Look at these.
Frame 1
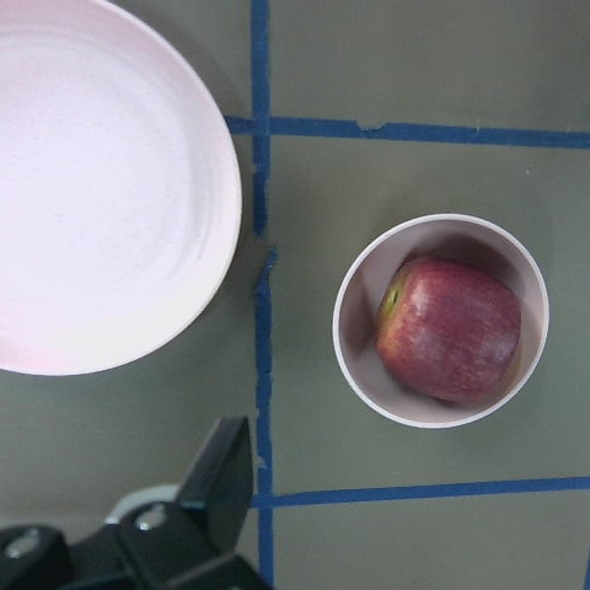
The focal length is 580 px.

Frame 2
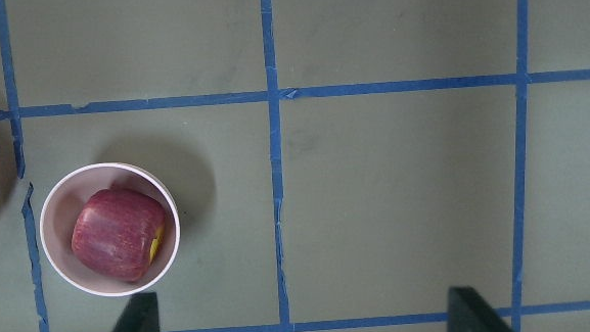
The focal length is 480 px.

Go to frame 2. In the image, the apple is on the left.
